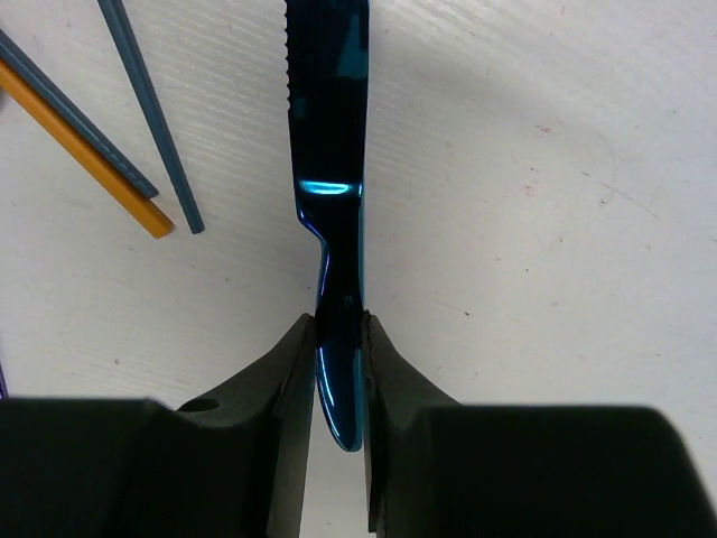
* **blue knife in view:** Yes
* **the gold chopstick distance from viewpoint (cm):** 14.5
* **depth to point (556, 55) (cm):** 14.0
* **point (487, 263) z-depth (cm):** 18.1
